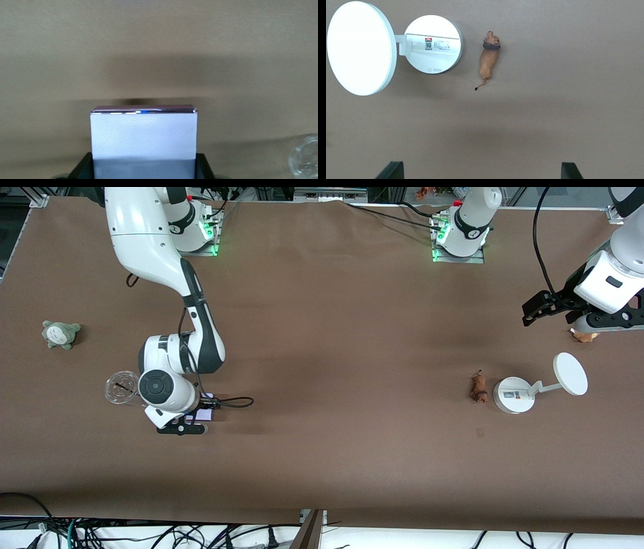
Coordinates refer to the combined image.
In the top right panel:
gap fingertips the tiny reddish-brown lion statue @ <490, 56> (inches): 13.9
